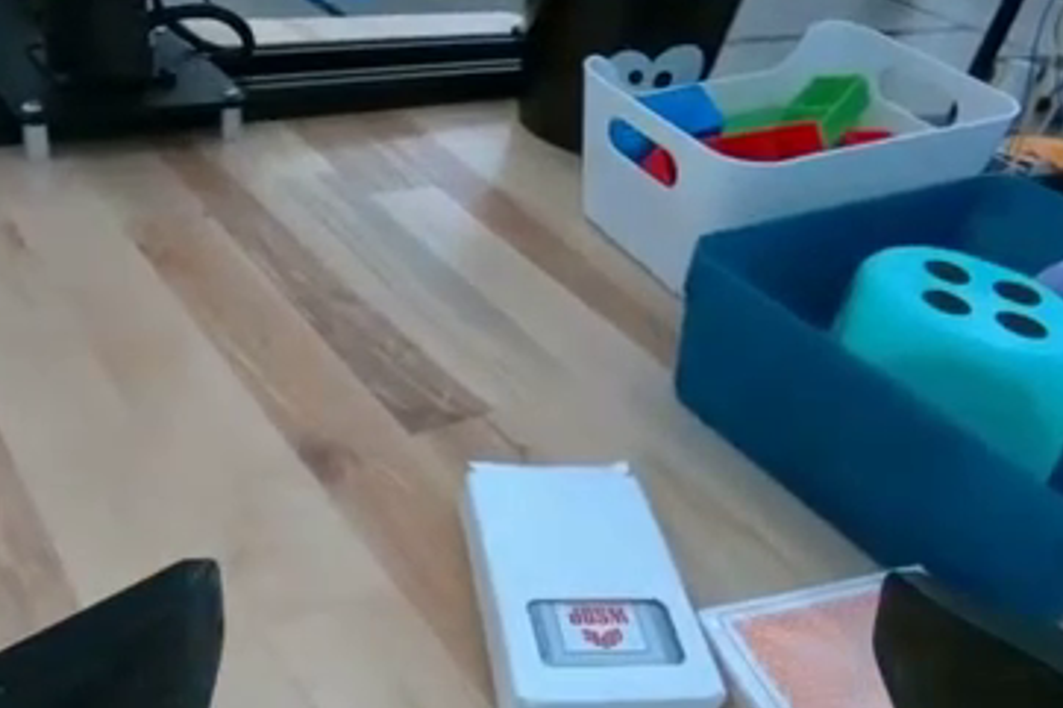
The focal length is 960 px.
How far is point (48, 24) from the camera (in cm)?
49.6
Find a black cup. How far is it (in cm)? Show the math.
Pixel: (626, 13)
Endpoints: (525, 31), (728, 35)
Apparent size = sqrt((728 - 525)^2 + (35 - 31)^2) = 203 px
True size ≈ 12.3 cm
Depth = focal length * true size / apparent size = 960 * 12.3 / 203 = 58.2 cm
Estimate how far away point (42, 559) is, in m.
0.287
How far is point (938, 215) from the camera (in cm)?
48.6
